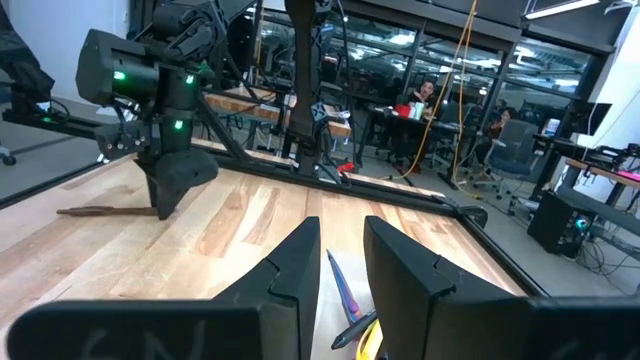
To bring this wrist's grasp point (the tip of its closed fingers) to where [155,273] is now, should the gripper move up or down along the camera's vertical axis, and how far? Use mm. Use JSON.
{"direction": "down", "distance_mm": 87}

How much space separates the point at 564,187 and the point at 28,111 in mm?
4037

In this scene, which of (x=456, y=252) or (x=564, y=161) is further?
(x=564, y=161)

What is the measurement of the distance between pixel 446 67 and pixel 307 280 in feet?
14.88

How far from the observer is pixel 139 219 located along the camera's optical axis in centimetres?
44.8

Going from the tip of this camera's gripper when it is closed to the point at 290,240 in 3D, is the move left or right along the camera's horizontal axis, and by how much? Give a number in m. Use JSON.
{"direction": "left", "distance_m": 0.018}

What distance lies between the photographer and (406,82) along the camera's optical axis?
4179 millimetres

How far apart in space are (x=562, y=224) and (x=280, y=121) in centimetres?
274.6

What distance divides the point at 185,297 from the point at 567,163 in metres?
3.98

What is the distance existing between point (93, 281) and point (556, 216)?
3.54 meters

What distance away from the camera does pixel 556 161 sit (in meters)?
3.50

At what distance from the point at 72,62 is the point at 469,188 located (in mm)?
4815

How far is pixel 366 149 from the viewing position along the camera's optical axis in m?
4.45

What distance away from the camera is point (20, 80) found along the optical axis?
658mm

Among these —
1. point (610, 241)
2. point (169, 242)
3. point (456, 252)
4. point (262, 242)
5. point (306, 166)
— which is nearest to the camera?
point (169, 242)

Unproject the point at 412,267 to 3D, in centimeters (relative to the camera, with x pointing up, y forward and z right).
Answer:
(-1.9, 7.0, 2.0)

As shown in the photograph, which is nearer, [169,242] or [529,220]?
[169,242]

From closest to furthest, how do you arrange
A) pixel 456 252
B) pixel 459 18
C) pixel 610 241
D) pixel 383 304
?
pixel 383 304
pixel 456 252
pixel 610 241
pixel 459 18

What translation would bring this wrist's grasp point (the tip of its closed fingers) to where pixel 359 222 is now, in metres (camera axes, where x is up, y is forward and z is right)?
(-0.065, 0.499, 0.066)

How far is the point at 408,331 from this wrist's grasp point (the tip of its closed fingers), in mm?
42

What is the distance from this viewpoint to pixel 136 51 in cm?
36.2

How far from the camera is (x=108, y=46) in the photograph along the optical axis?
0.34m

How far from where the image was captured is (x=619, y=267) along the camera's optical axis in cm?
280.8

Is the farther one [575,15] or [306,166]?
[575,15]

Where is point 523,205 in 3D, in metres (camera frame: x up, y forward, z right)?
(-0.312, 3.601, 2.285)

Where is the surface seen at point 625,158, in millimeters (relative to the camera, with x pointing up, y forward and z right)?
(174, 2985, 2843)

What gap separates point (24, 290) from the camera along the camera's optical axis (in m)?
0.29
